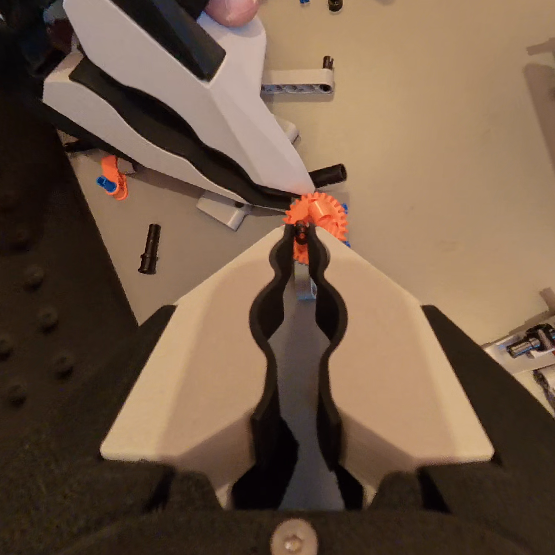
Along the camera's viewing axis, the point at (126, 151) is 16.3cm out.
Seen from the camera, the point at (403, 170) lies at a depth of 17.5cm.
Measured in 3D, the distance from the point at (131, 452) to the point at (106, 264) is 14.6cm.
